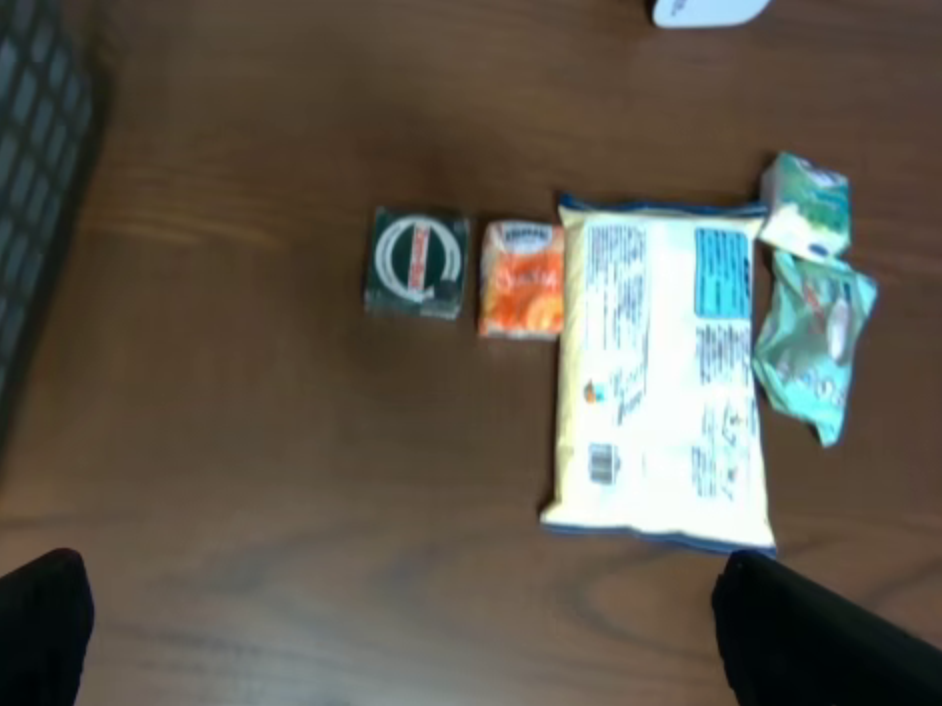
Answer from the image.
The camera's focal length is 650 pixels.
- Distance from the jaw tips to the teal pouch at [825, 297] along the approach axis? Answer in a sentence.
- For the fingertips to be even with the teal pouch at [825, 297], the arm must advance 32.5 cm.
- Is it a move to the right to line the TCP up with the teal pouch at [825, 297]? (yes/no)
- yes
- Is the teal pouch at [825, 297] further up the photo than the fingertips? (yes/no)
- Yes.
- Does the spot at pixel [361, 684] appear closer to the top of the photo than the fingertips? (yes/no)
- No.
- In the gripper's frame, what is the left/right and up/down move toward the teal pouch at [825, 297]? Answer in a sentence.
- To center the teal pouch at [825, 297] on the tool axis, the gripper moves 27.9 cm right and 7.6 cm down.
